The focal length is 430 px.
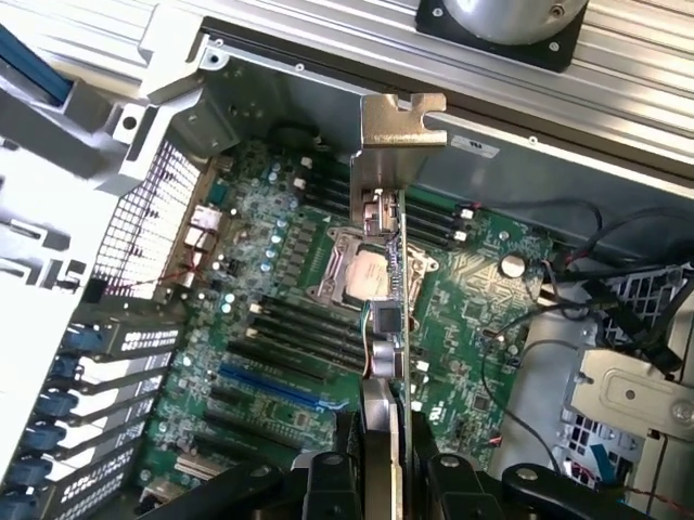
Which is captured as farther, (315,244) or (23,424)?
(315,244)

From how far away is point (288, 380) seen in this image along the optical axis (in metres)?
0.367

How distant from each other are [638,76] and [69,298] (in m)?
0.521

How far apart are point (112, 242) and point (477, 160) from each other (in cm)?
24.0

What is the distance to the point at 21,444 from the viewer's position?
24.4 centimetres

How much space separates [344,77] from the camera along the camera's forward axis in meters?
0.242

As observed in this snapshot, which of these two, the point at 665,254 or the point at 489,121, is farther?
the point at 665,254

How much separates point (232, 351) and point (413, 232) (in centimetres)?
18.9

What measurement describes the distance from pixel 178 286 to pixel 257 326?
0.258 ft

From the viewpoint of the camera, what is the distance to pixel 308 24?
1.418 feet

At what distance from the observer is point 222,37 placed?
0.246 metres

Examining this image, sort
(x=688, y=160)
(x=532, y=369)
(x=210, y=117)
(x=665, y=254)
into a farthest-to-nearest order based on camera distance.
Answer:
1. (x=688, y=160)
2. (x=532, y=369)
3. (x=665, y=254)
4. (x=210, y=117)

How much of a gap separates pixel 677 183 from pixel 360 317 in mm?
237

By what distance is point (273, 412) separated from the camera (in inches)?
14.39

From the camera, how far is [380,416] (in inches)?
4.79

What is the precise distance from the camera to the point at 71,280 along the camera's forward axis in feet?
0.753

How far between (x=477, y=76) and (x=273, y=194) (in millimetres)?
235

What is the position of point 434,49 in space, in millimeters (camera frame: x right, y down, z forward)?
(89, -218, 427)

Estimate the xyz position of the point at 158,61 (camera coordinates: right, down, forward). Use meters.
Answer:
(-0.109, -0.119, 0.246)

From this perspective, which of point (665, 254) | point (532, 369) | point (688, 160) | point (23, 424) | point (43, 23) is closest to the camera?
point (23, 424)

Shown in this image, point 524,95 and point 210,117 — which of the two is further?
point 524,95

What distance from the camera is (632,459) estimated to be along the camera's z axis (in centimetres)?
28.3

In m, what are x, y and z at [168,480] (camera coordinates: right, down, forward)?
(-0.151, 0.183, 0.359)
